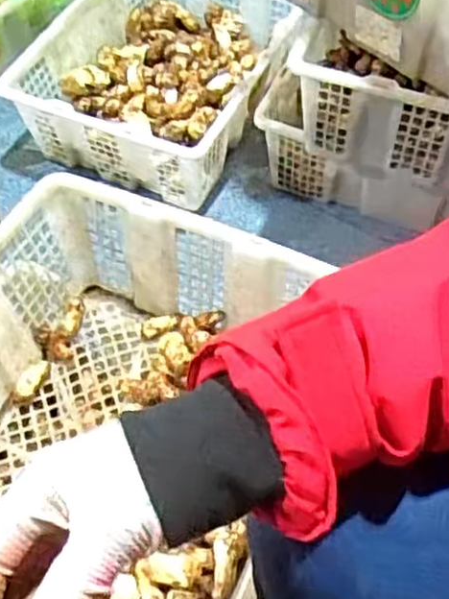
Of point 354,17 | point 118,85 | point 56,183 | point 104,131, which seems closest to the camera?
point 56,183

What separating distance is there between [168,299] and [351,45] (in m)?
0.391

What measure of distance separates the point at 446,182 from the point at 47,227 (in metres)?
0.496

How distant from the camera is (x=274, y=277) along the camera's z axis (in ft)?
2.169

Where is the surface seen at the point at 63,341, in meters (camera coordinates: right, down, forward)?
(-0.175, 0.045, 0.756)

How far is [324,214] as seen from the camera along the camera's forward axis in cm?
105.3

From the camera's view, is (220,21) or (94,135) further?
(220,21)

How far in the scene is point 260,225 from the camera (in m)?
1.061

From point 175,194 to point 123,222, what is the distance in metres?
0.402

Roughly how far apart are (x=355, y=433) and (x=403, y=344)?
4.7 centimetres

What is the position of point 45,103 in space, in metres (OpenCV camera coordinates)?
(-0.261, -0.286, 0.997)

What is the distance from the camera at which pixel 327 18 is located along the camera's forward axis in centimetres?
83.0

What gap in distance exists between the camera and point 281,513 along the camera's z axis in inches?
12.44

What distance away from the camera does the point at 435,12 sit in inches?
26.71

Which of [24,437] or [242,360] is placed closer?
[242,360]

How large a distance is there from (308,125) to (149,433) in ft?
2.115

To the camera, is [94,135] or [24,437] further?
[94,135]

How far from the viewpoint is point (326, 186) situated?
3.385 ft

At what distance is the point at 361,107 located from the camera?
0.803 metres

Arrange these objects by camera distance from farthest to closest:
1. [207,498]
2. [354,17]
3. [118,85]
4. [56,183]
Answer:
[118,85], [354,17], [56,183], [207,498]

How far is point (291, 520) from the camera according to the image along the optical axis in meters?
0.315

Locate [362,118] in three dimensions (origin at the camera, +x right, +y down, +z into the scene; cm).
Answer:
(16.7, -22.0, 82.1)

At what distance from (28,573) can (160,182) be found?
0.812m
